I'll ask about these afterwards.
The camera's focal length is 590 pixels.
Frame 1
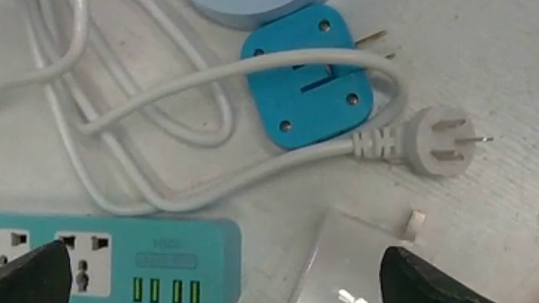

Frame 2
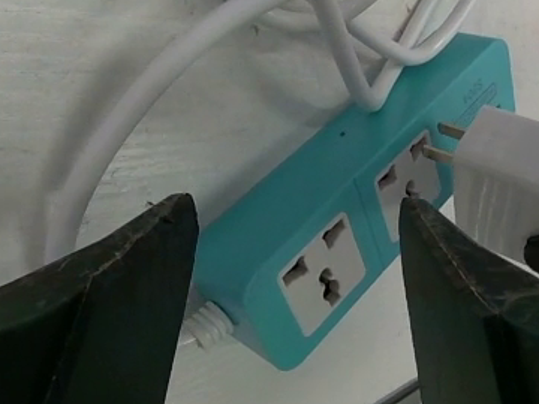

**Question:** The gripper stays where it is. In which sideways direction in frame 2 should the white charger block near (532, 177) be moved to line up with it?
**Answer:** Left.

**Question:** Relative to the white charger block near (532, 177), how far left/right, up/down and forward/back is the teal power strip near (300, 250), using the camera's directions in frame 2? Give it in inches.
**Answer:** 3 in left, then 1 in down, then 0 in forward.

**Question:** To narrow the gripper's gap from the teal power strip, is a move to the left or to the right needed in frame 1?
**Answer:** Left.

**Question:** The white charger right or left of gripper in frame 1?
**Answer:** Right.

